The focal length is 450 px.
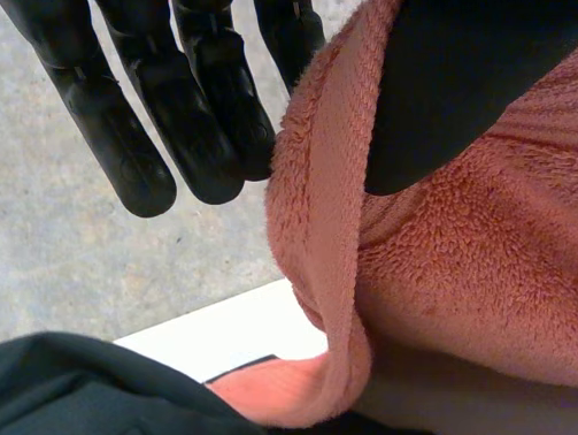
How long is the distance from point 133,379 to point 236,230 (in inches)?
16.10

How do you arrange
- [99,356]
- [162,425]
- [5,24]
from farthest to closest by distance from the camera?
[5,24] > [99,356] > [162,425]

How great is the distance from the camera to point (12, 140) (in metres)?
0.536

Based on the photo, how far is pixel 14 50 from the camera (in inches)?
20.83

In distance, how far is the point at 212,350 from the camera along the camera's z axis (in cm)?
45.8

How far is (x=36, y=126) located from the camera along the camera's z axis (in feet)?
1.779

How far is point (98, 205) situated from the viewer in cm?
57.0

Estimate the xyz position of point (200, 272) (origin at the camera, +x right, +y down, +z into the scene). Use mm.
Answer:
(-121, 74, 613)

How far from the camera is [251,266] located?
633mm

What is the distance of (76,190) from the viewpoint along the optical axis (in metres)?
0.561

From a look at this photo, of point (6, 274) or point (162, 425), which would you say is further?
point (6, 274)

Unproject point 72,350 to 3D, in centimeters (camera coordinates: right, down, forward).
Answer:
(-11.2, 6.9, 22.8)

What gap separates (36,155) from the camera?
54.5 centimetres

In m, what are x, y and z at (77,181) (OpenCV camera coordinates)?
(-0.270, -0.046, 0.561)

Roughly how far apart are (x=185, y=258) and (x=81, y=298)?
0.468ft

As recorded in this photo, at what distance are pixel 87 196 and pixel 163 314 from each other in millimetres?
185

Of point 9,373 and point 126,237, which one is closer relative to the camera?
point 9,373

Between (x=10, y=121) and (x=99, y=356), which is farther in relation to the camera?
(x=10, y=121)

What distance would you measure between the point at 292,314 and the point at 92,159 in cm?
32.0

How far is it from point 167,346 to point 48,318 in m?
0.179

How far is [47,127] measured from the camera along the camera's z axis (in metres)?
0.546

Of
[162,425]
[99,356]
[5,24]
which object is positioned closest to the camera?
[162,425]

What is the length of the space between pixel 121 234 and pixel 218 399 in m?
0.415
